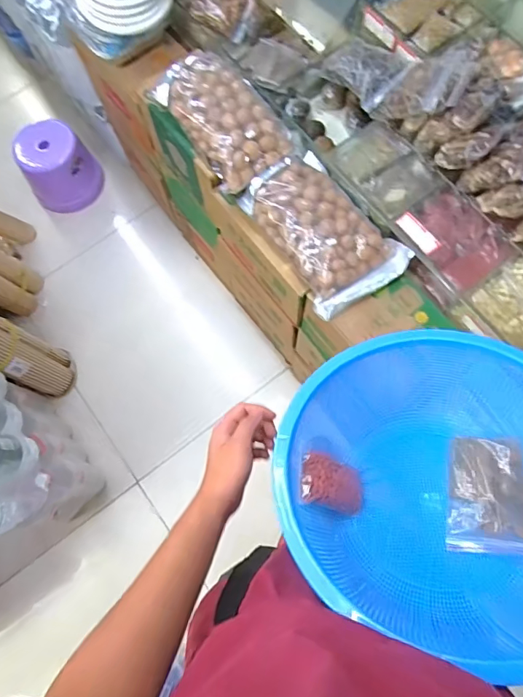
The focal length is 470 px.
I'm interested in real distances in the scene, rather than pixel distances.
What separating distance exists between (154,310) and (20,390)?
71.9cm

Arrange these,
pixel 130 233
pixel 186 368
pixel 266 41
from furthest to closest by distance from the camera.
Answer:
pixel 186 368
pixel 130 233
pixel 266 41

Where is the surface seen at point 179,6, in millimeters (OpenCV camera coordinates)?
(-187, -781, 1071)

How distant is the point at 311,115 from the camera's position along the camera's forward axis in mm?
1062

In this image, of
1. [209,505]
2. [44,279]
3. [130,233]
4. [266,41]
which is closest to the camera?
[209,505]

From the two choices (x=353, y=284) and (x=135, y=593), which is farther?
(x=353, y=284)

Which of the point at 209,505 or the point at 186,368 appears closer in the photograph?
the point at 209,505

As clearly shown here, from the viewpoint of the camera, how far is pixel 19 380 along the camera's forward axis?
1287 millimetres

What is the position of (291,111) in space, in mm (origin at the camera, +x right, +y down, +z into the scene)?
(67, -527, 1045)

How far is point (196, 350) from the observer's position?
6.680 ft

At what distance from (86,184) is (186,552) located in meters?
1.437

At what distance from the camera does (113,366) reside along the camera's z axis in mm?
1876

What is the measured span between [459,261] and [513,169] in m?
0.210

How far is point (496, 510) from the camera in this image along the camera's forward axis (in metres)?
0.530

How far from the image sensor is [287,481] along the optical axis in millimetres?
500

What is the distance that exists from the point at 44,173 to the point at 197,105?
2.436 ft

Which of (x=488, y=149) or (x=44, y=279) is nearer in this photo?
(x=488, y=149)

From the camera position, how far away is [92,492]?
1.394 m

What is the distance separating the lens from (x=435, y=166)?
92.7 centimetres

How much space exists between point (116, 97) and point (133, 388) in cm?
110.0

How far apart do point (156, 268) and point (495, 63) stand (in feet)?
4.265

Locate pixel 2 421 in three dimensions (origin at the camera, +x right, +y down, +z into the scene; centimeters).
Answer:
(-59.6, 16.8, 108.2)

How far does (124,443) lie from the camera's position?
193.8 cm
